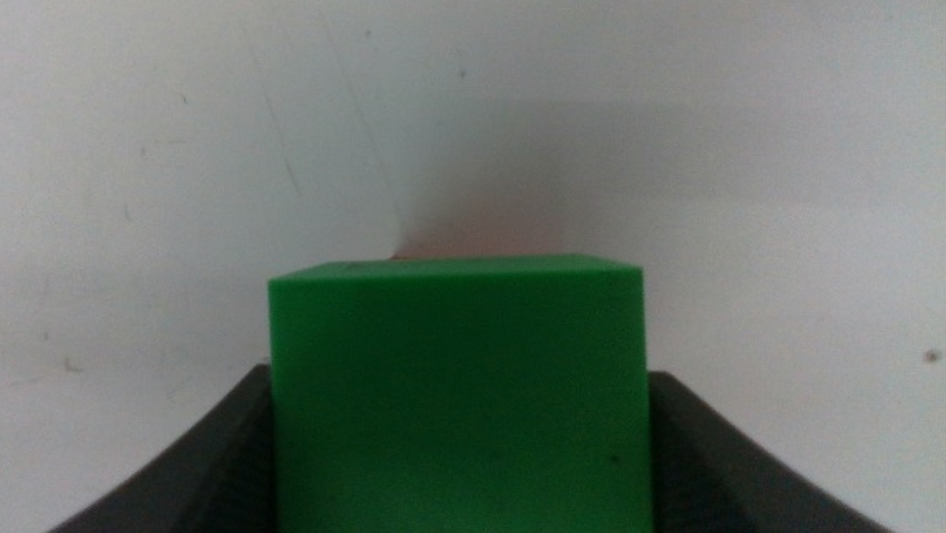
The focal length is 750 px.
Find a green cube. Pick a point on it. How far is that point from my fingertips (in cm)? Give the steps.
Where the fingertips would meet: at (457, 432), depth ≈ 11.9 cm
Green cube: at (460, 366), depth ≈ 10.8 cm
Ahead = object depth - fingertip depth = 10.8 - 11.9 = -1.1 cm
Right of the fingertips ≈ 0.0 cm
Down from the fingertips ≈ -1.2 cm
Straight-line distance = sqrt(ahead^2 + right^2 + down^2) = sqrt((-1.1)^2 + 0.0^2 + (-1.2)^2) = 1.6 cm
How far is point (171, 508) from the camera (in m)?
0.077
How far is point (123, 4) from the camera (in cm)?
21.8
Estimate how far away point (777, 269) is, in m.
0.209
